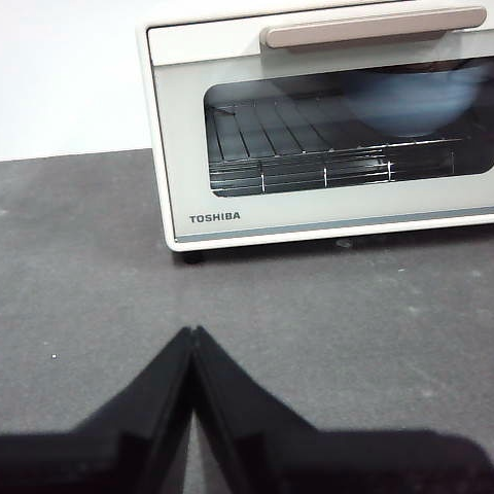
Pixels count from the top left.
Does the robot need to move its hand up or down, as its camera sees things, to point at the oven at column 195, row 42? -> up
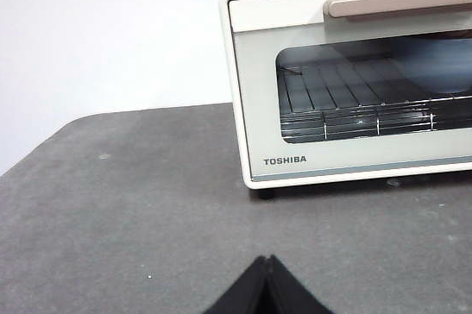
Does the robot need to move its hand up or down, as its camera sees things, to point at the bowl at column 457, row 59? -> up
